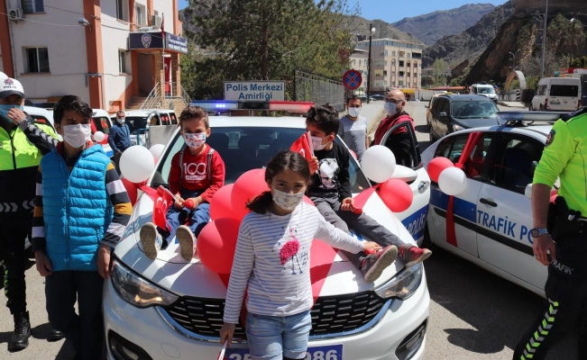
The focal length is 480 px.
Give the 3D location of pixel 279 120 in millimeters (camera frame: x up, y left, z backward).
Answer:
(565, 127, -4488)

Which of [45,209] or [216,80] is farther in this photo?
[216,80]

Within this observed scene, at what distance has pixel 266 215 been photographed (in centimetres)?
224

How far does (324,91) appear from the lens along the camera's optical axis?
26.9 meters

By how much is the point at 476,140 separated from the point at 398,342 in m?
3.03

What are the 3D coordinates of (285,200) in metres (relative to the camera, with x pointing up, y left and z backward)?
(-0.09, 0.04, -2.20)

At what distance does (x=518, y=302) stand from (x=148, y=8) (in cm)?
3039

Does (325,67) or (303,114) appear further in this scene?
(325,67)

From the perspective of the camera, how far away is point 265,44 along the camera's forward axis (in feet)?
71.5

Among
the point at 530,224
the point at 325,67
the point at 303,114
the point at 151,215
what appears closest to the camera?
the point at 151,215

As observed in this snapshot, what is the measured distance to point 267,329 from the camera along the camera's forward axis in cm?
222

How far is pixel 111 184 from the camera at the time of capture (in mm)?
2846

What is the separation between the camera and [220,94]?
26141mm

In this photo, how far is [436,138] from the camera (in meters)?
15.6

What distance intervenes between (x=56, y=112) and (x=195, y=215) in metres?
1.02

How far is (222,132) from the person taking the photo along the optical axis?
4.15 metres

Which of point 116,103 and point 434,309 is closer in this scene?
point 434,309

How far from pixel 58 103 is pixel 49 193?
53cm

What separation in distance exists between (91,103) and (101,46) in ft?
9.91

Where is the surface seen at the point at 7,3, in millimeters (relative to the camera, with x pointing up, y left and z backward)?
(9004, 14525, -24203)

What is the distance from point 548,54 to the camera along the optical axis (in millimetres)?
79625

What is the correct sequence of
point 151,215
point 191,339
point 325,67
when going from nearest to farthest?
point 191,339 < point 151,215 < point 325,67

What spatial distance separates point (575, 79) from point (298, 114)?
26215 mm
